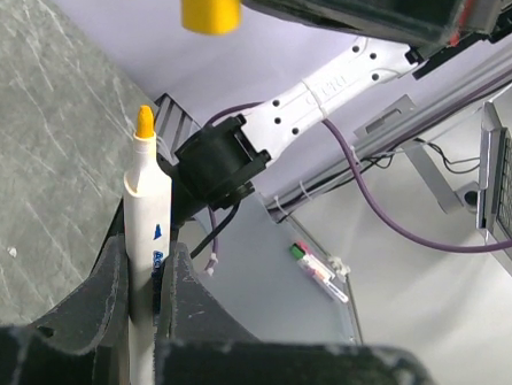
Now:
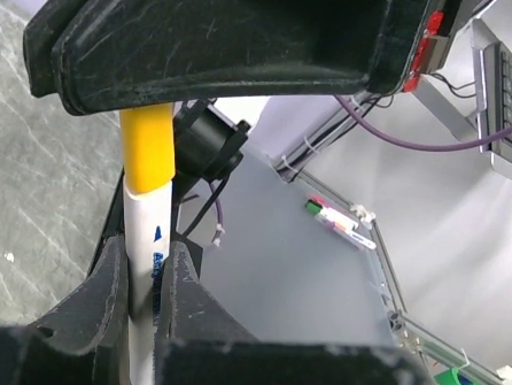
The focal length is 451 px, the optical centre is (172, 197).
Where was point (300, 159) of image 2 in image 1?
[292, 202]
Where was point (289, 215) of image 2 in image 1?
[275, 256]
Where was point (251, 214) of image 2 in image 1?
[242, 248]
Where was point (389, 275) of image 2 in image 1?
[357, 331]
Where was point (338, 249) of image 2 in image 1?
[314, 297]
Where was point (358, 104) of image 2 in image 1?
[359, 160]
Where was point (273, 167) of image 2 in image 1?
[264, 205]
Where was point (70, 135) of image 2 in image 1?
[84, 135]
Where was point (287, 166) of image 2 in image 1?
[278, 206]
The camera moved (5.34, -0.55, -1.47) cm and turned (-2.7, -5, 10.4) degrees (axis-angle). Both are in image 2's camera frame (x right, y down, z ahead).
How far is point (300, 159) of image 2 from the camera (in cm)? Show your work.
Match in image 1: (292, 202)
Lens distortion: small
With the camera's turn undone = (292, 202) rotated by (2.7, 5, -10.4) degrees = (332, 155)
Parallax in x = 332 - 300 = 32 px
Pixels from centre = 332 - 172 = 160 px
Depth = (focal length × move right - pixels from centre × move ahead) / parallax = (451 × 5.34 - 160 × (-1.47)) / 32 = (2408.34 - (-235.2)) / 32 = 2643.54 / 32 = 82.6 cm
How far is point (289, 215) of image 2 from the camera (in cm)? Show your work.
Match in image 1: (275, 256)
Lens distortion: small
With the camera's turn undone = (275, 256) rotated by (2.7, 5, -10.4) degrees = (324, 212)
Parallax in x = 324 - 289 = 35 px
Pixels from centre = 324 - 172 = 152 px
Depth = (focal length × move right - pixels from centre × move ahead) / parallax = (451 × 5.34 - 152 × (-1.47)) / 35 = (2408.34 - (-223.44)) / 35 = 2631.78 / 35 = 75.2 cm
